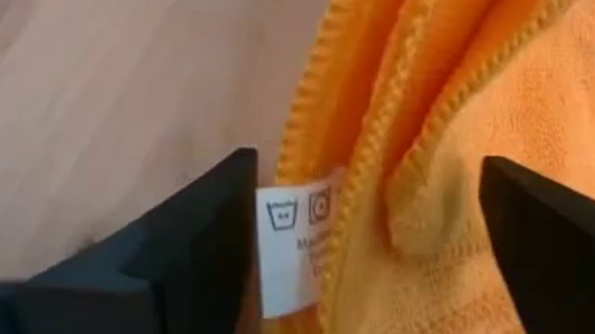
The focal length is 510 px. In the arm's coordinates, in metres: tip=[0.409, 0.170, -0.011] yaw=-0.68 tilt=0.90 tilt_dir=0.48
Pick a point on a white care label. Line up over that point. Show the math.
White care label: at (297, 227)
Where the gripper would land: (365, 186)
Offset right in the picture ≈ -0.024 m
Offset up in the picture ≈ -0.014 m
Picture right, in the arm's axes = (cos(yaw), sin(yaw)) = (cos(-0.68), sin(-0.68)) = (0.778, -0.629)
Picture up, in the arm's axes = (-sin(yaw), cos(yaw)) = (0.629, 0.778)
Move = offset right × picture right + offset up × picture up = -0.024 × (0.778, -0.629) + (-0.014) × (0.629, 0.778) = (-0.027, 0.004) m
Target = tip + move = (0.409, 0.170) + (-0.027, 0.004) = (0.382, 0.174) m
Length of the move = √((-0.027)² + 0.004²) = 0.027 m
Lined up before the move (within 0.02 m)? 0.027 ≥ 0.02, so no
